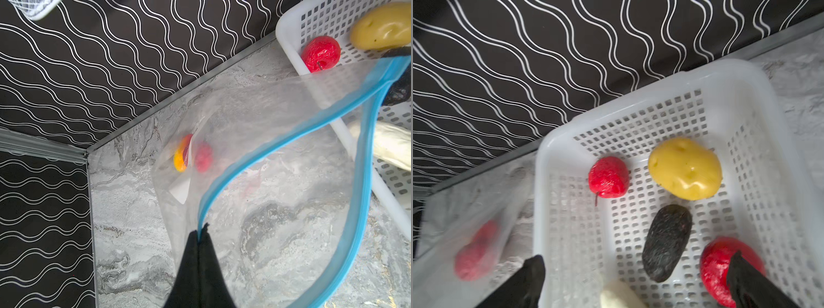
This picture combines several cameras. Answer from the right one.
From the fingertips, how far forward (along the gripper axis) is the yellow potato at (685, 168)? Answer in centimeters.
12.2
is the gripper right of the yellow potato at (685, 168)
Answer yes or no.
No.
